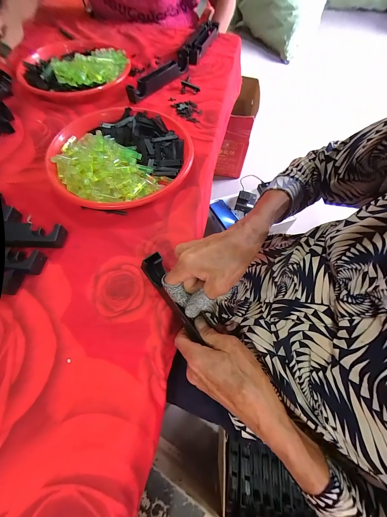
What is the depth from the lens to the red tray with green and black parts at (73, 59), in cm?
49.3
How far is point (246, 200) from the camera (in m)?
0.824
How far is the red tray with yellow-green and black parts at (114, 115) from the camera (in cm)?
38.2
